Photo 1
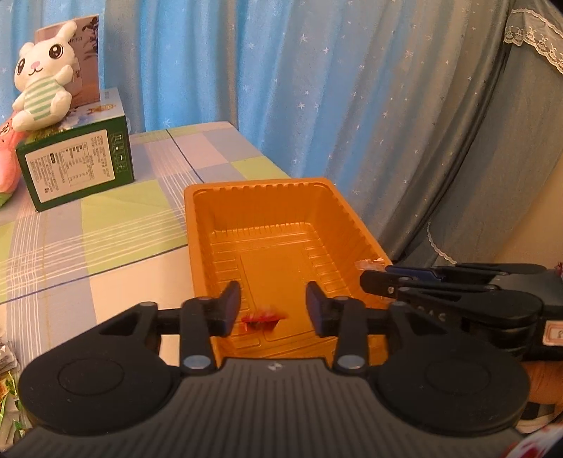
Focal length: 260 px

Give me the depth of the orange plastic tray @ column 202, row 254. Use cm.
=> 26.5 centimetres
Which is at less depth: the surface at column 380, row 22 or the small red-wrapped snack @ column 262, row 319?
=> The small red-wrapped snack @ column 262, row 319
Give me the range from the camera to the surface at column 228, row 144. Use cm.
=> 57.6 centimetres
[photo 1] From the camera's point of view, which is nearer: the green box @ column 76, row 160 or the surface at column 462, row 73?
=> The green box @ column 76, row 160
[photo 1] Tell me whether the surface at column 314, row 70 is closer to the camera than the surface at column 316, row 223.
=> No
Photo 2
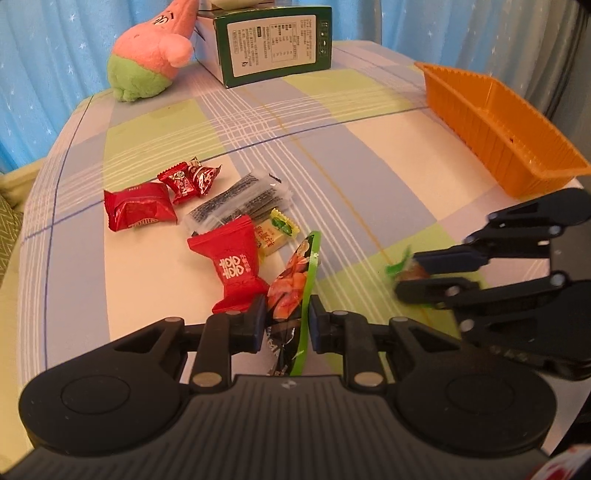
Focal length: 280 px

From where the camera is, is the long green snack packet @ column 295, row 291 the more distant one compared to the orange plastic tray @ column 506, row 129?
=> No
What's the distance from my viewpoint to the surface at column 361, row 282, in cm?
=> 19.6 centimetres
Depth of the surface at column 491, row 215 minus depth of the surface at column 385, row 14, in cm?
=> -45.5 centimetres
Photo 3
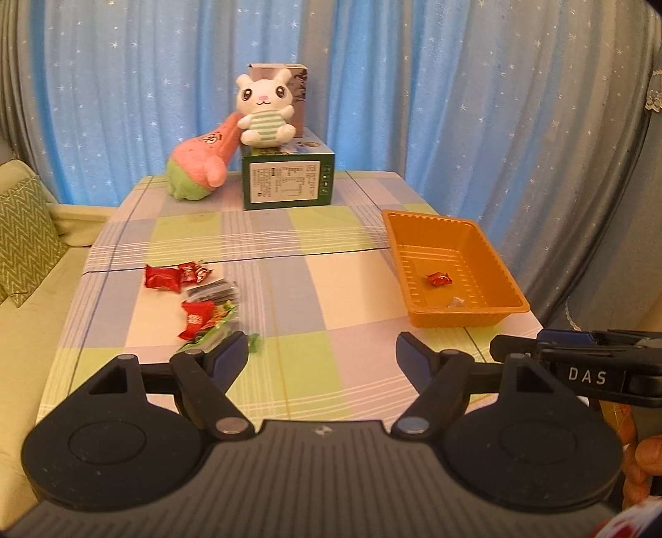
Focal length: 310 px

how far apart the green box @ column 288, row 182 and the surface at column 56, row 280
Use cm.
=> 98.8 centimetres
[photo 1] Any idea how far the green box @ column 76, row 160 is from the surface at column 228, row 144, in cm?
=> 33.9 centimetres
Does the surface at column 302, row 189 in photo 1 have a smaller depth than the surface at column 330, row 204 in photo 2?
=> No
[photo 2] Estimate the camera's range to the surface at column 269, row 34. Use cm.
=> 35.3 centimetres
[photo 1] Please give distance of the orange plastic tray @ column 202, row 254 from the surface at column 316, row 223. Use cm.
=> 19.7 centimetres
